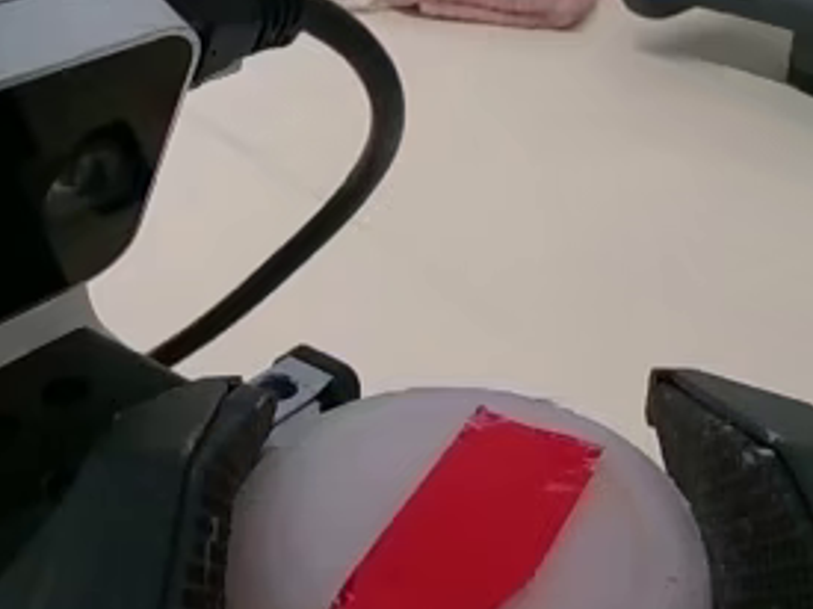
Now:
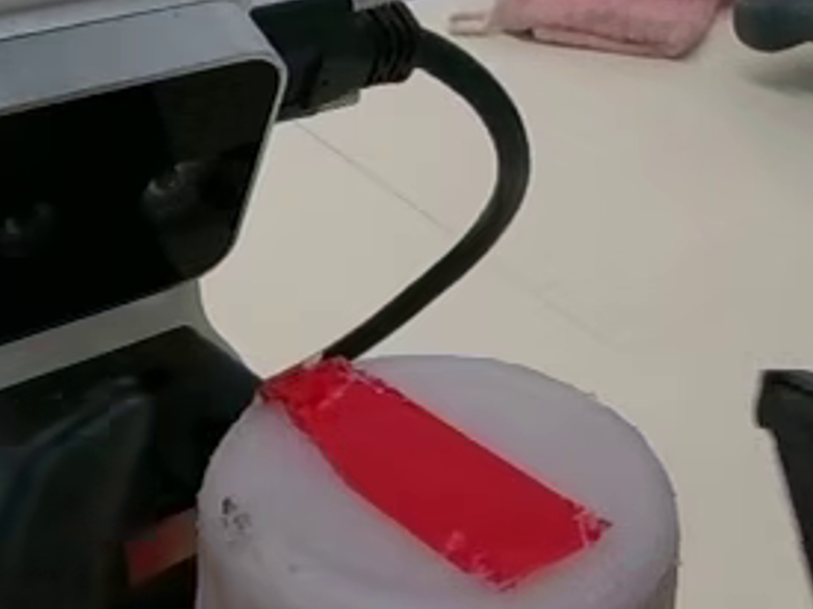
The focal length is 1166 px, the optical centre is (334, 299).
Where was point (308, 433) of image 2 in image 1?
moved
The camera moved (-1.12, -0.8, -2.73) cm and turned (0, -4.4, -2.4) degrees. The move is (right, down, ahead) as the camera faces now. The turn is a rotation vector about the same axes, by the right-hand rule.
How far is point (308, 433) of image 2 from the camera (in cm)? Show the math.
In image 1: it moved, so can't triangulate
Depth by eye ≈ 10.5 cm
